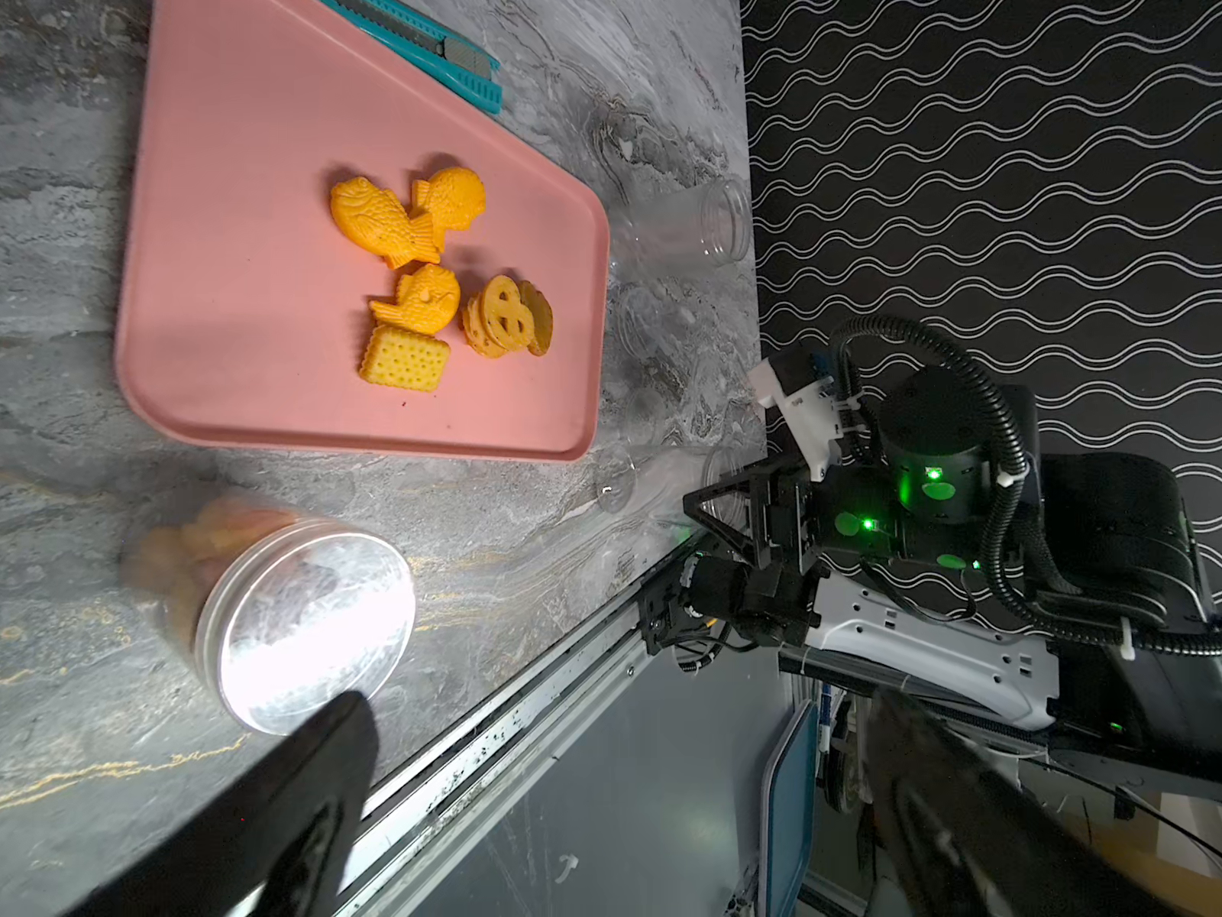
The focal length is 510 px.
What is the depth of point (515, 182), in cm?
38.2
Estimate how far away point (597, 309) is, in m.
0.455
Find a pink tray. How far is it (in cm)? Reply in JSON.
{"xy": [286, 106], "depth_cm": 26.3}
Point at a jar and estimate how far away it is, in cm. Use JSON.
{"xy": [281, 594], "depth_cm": 16.3}
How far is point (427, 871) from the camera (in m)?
0.081
